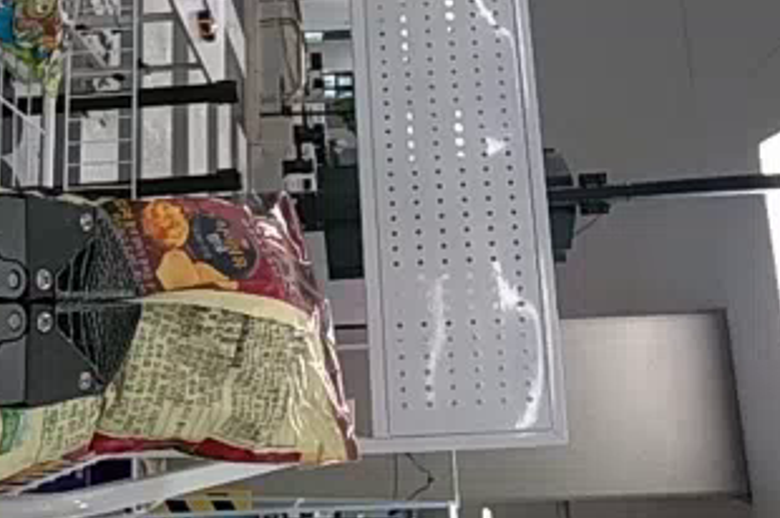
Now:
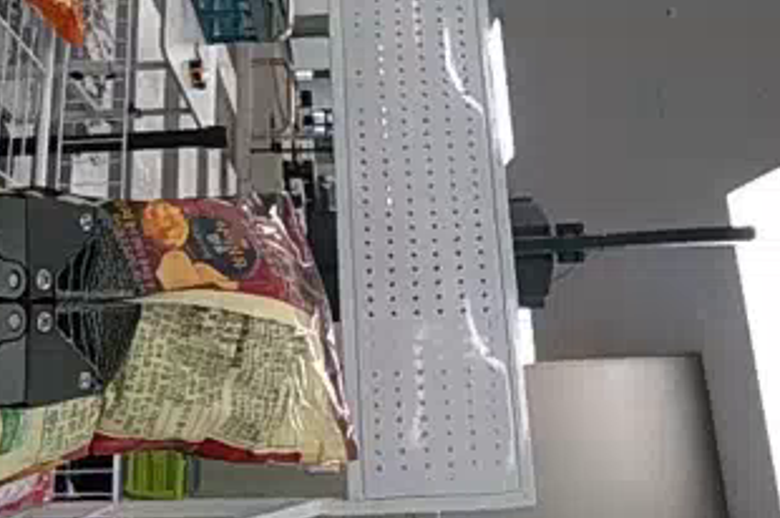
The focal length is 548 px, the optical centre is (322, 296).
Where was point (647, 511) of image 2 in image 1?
[665, 469]
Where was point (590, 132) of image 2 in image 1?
[613, 83]
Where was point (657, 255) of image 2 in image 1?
[682, 211]
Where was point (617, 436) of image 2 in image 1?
[636, 395]
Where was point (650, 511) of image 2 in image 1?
[668, 469]
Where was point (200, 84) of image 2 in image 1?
[208, 36]
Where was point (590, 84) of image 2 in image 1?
[614, 32]
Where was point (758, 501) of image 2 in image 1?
[779, 459]
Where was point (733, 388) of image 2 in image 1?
[758, 346]
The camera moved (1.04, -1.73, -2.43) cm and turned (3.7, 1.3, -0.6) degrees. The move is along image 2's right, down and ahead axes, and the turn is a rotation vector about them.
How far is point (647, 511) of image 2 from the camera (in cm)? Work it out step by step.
Match in image 1: (665, 469)
Lens distortion: small
Corrected for the turn = (665, 469) rotated by (-3.7, -1.3, 0.6) degrees = (654, 510)
Shift in x = 654 - 647 = 7 px, too small to triangulate
Depth ~ 208.0 cm
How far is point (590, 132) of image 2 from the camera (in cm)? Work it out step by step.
Match in image 1: (613, 83)
Lens distortion: small
Corrected for the turn = (613, 83) rotated by (-3.7, -1.3, 0.6) degrees = (593, 128)
Shift in y = 128 - 132 = -4 px, too small to triangulate
Depth ~ 306.9 cm
